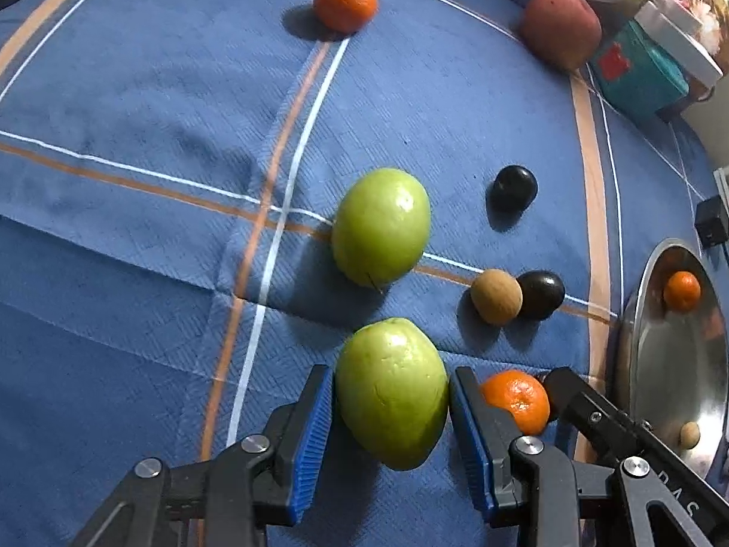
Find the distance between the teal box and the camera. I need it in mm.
257
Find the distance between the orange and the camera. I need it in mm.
148
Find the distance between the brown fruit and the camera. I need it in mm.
166
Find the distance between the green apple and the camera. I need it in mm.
106
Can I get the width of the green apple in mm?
38
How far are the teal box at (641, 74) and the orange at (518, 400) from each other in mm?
339
